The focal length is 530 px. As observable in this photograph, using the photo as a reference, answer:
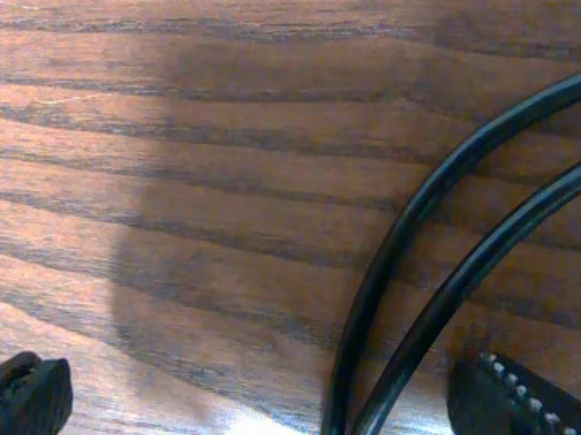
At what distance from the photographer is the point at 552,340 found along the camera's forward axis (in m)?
0.097

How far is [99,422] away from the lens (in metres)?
0.120

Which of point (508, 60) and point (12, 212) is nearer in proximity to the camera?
point (508, 60)

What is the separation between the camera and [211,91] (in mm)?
107

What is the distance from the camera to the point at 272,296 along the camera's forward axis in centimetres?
10.8

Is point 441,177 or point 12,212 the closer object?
point 441,177

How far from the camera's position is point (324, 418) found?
0.354ft

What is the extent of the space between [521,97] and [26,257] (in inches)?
4.35

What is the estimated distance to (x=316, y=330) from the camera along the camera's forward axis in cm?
10.7

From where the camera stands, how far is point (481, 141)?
96mm

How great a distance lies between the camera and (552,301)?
0.097m

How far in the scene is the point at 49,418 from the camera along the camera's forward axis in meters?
0.099

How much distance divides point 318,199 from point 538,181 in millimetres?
40

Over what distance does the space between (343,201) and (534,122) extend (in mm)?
37

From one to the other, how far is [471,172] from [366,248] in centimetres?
2.4

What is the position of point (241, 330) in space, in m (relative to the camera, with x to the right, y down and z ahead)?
(-0.010, 0.024, 0.111)

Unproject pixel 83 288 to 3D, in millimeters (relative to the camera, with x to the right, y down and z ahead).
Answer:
(-47, 16, 118)

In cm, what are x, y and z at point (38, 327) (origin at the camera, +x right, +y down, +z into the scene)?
(-6.0, 2.6, 12.1)

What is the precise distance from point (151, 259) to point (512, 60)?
8.1 centimetres
